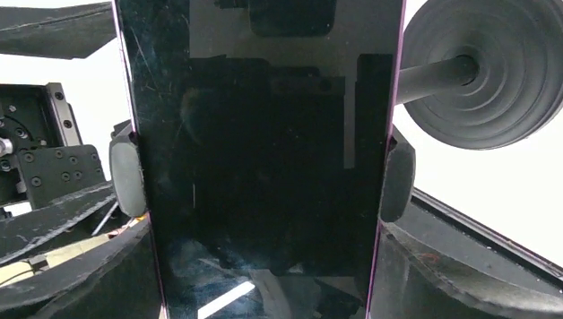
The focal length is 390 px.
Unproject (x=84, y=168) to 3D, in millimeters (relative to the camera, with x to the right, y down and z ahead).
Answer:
(-129, 6, 249)

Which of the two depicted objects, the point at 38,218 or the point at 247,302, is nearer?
the point at 247,302

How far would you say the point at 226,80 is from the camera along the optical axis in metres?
0.088

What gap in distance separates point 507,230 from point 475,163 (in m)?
0.056

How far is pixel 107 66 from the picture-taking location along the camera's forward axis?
705 mm

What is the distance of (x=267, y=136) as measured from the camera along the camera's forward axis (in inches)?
3.68

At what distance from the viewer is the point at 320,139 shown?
9.4 centimetres

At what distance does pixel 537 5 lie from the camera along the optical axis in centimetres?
23.2

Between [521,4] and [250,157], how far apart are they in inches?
9.01

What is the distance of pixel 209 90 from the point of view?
3.51 inches

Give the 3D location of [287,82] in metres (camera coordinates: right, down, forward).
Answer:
(0.001, -0.017, 0.089)

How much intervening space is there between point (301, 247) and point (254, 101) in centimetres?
4.3

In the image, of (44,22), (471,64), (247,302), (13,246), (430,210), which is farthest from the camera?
(430,210)

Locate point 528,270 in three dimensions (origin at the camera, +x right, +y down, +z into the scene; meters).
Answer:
(0.184, 0.083, 0.289)

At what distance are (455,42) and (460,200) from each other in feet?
0.405

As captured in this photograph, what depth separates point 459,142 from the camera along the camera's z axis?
0.975 feet

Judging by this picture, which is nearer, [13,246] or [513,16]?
[13,246]

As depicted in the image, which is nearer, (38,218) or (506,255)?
(38,218)

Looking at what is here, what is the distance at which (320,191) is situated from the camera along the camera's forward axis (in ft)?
0.327

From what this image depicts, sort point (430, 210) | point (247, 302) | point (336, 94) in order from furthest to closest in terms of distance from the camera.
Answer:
point (430, 210) → point (247, 302) → point (336, 94)

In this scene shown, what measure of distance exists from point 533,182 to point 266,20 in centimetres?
25.8

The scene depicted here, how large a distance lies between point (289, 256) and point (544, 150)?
227 millimetres

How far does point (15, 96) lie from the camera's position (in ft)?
0.786
